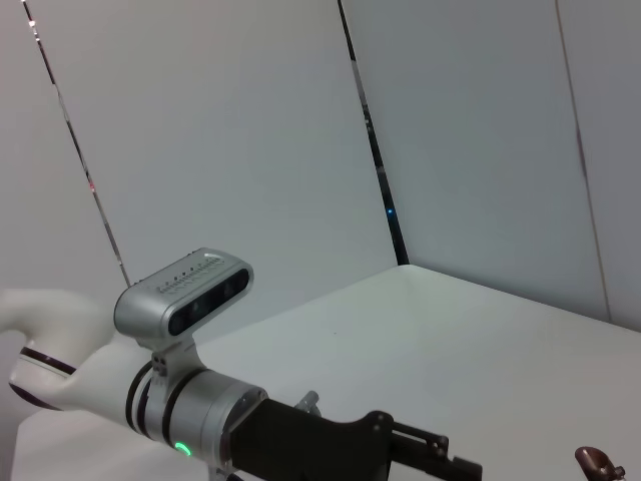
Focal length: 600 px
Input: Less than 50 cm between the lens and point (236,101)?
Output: Nope.
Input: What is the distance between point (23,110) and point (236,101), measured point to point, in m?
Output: 0.265 m.
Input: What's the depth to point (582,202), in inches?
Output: 24.3 in.
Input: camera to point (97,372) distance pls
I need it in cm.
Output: 42.0 cm.
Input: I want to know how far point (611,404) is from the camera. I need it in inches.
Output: 19.8 in.
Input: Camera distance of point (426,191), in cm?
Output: 87.9 cm.
